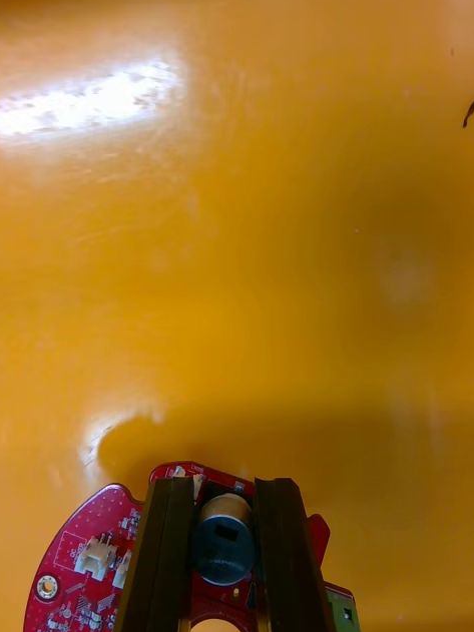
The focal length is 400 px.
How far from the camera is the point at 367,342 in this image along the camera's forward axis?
11.1 centimetres

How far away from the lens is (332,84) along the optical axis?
8.6cm

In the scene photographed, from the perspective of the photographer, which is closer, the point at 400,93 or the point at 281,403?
the point at 400,93

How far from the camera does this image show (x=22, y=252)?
0.101 meters

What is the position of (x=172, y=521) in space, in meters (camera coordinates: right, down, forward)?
(-0.014, 0.046, 0.088)

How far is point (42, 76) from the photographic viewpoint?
0.086 meters

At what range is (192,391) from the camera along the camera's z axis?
0.384 feet

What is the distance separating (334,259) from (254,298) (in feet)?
0.076

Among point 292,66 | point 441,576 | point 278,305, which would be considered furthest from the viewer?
point 441,576

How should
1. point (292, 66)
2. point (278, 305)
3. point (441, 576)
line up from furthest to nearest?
1. point (441, 576)
2. point (278, 305)
3. point (292, 66)

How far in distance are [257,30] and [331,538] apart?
15.3cm

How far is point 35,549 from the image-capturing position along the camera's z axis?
143mm

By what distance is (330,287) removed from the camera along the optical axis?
0.104 metres

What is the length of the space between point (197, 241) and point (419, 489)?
107mm

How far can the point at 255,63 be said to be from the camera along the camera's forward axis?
0.085m

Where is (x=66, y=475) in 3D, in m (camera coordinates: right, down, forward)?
(-0.057, 0.053, 0.130)

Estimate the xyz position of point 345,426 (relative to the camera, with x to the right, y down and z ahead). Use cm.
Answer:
(3.3, 3.4, 12.2)

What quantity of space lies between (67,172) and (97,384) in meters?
0.060

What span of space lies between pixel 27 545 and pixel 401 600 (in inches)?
5.52

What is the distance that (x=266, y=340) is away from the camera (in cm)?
11.0

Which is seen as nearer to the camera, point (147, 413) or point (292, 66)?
point (292, 66)
